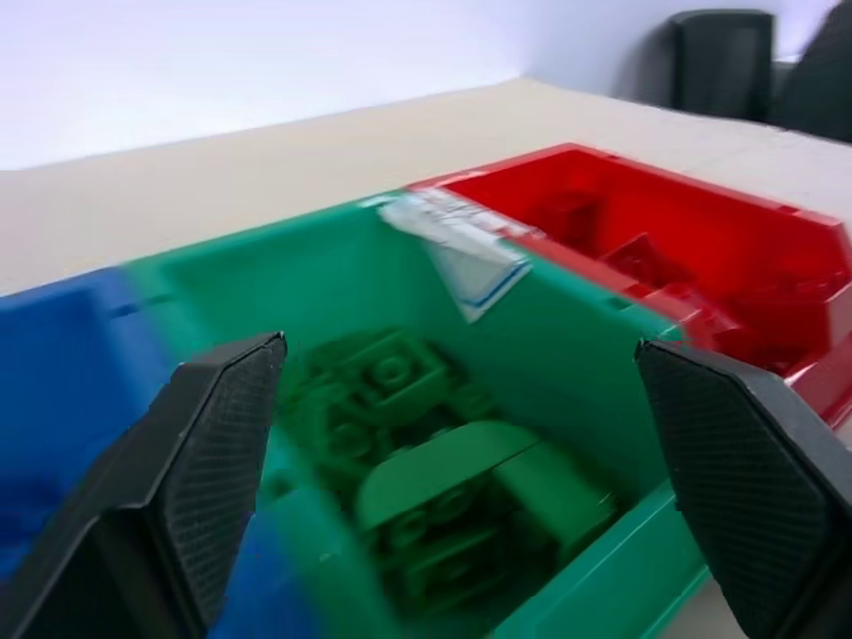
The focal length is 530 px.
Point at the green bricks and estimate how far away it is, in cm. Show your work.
Location: (426, 466)
Endpoints: (378, 562), (574, 464)
Size in the image = √((574 - 378)² + (562 - 464)²) = 219 px
Real size ≈ 7.1 cm
Depth = focal length · real size / size in the image = 530 · 7.1 / 219 = 17.2 cm
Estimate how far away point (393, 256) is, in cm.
23.9
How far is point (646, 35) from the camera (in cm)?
90.5
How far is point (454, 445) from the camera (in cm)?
18.1
